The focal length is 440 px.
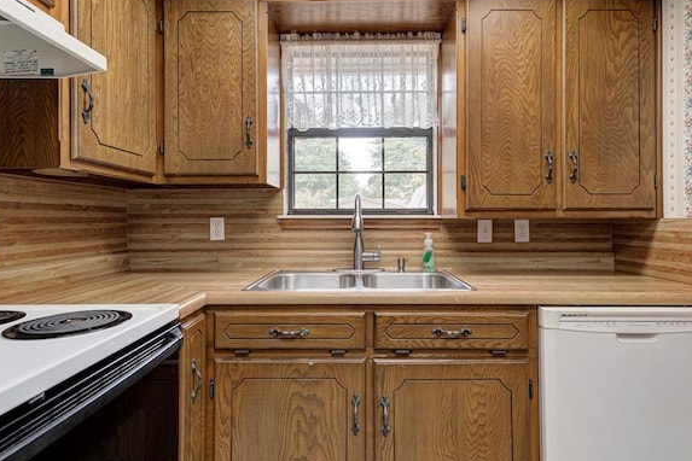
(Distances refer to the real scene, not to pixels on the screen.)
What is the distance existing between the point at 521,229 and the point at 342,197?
3.06 ft

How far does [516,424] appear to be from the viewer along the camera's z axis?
5.09 ft

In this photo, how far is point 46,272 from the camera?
5.42 feet

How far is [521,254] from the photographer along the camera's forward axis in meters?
2.21

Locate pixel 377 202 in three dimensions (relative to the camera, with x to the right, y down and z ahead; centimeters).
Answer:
(17, -15, 237)

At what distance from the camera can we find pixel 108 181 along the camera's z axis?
1.93 metres

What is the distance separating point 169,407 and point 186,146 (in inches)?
43.2

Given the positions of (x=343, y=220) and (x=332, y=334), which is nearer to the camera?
(x=332, y=334)

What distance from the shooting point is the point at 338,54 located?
89.1 inches

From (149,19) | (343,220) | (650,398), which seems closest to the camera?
(650,398)

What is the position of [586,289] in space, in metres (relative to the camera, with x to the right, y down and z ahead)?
(0.89, 0.22, 1.62)

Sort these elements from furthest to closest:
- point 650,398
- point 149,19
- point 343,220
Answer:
point 343,220, point 149,19, point 650,398

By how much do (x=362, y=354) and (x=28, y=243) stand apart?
124 cm

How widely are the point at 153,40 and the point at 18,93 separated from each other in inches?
29.9

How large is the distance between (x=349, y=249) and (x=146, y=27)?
1.33 m

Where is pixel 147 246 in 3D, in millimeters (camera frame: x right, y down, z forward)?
(-1007, 82, 2276)

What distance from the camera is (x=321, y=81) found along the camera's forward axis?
89.4 inches

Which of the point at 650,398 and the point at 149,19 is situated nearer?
the point at 650,398

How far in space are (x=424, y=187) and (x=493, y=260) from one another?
0.52 m

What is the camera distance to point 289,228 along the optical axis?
226 cm

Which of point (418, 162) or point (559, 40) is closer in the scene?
point (559, 40)

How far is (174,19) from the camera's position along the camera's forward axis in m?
1.92

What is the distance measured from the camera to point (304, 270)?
2.22 meters
